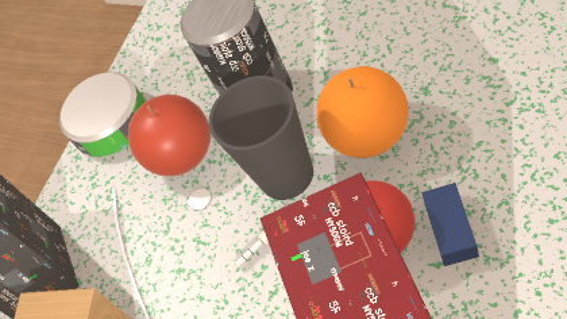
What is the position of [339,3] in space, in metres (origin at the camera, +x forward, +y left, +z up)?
(0.776, -0.056, 0.156)

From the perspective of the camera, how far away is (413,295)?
1.188ft

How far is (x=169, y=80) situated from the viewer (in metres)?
0.790

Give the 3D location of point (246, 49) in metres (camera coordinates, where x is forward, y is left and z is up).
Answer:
(0.643, 0.031, 0.092)

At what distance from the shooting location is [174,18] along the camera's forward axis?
839mm

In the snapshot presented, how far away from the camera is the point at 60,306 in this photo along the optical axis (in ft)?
1.921

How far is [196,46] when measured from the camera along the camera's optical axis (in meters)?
0.638

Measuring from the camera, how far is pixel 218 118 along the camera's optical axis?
2.040 ft

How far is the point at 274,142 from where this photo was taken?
58.7 cm

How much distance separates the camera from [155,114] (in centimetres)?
67.3

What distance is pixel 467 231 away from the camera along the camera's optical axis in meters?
0.579
